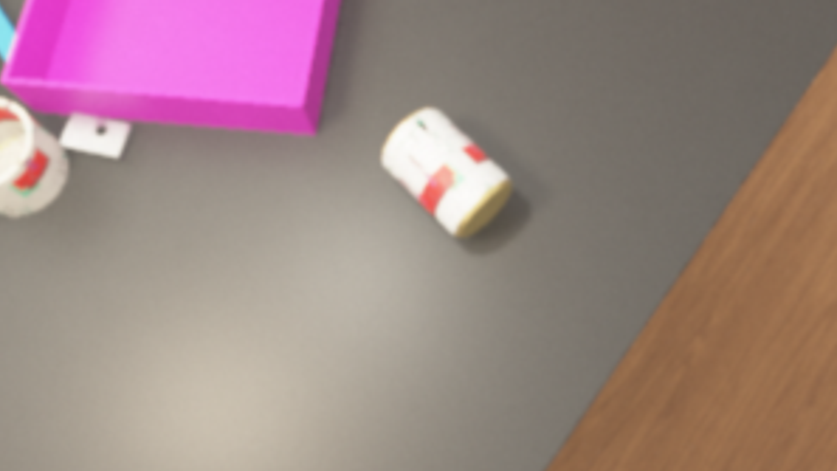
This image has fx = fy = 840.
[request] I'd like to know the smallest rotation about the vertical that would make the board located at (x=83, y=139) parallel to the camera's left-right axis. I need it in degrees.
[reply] 14
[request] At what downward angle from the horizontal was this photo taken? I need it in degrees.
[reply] 71
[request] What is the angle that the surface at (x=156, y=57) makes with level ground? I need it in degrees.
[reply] 0
